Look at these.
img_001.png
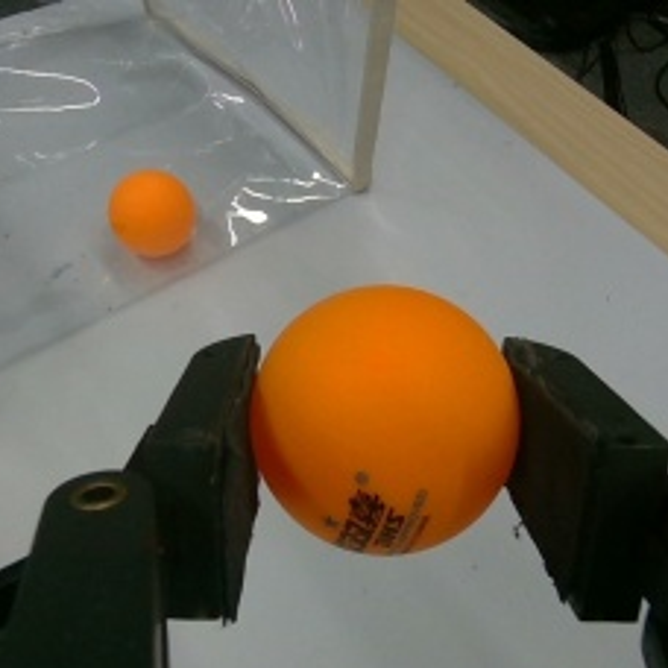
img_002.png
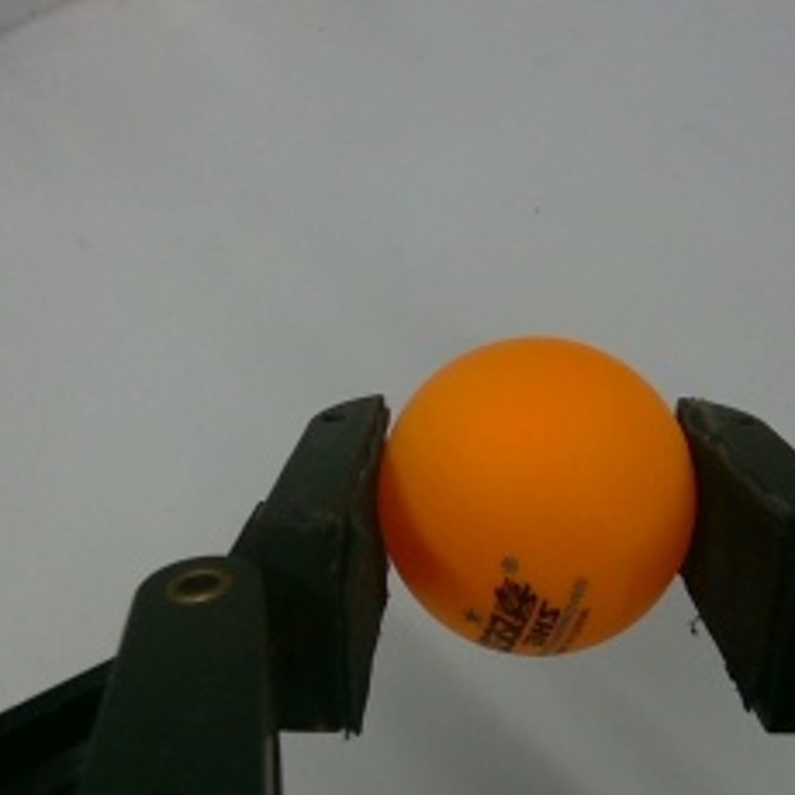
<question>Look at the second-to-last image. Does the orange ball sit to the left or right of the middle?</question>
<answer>left</answer>
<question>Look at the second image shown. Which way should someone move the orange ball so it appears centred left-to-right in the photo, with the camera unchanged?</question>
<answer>left</answer>
